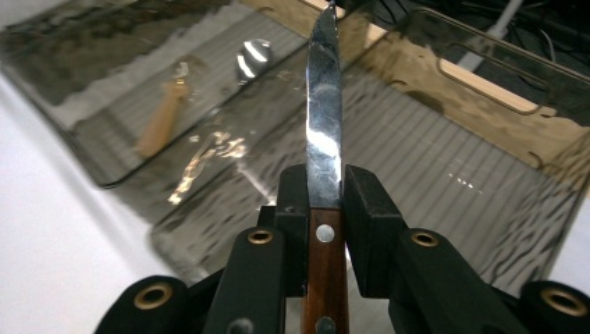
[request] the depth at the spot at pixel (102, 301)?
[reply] About 20.4cm
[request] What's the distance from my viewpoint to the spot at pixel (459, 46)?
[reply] About 25.4cm
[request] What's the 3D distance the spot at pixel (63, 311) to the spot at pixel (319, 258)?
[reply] About 21.4cm
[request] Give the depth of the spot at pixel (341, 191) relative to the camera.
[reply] About 9.2cm
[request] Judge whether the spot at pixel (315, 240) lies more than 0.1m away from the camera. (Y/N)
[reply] N
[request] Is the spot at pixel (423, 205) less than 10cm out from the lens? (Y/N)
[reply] N
